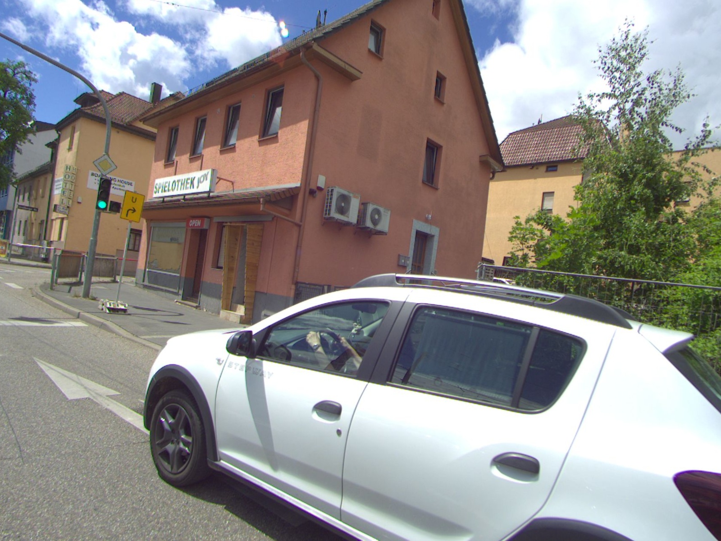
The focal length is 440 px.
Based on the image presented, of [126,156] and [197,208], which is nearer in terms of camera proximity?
[197,208]

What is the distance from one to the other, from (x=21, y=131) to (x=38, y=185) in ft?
13.9

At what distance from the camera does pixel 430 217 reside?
46.4ft

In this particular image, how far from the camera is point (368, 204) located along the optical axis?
38.1 ft

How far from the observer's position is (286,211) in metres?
10.7

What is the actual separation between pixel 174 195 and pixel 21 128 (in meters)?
23.8

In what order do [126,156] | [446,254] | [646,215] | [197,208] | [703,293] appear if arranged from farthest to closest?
[126,156] > [446,254] > [197,208] > [646,215] > [703,293]

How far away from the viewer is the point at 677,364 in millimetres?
1628

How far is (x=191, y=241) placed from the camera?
47.7 ft

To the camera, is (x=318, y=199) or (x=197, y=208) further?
(x=197, y=208)

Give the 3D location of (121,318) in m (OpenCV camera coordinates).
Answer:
(-5.13, 0.98, 9.58)

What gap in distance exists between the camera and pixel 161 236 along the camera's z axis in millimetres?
16339

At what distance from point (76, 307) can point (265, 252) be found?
435 cm

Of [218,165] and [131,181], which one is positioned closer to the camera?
[218,165]

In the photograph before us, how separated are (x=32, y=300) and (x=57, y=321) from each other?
3.47m

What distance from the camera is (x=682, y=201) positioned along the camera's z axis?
8339mm

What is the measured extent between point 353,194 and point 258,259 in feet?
9.47

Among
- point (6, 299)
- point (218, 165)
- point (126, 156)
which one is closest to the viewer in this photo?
point (6, 299)

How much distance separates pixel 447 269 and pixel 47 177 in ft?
96.2

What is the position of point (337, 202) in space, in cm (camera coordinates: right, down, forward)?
(-56, -160, 1092)

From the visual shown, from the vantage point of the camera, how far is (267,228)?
11.4 m

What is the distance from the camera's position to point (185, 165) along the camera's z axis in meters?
15.5

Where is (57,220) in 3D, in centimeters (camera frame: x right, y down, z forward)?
(-1821, -287, 2710)
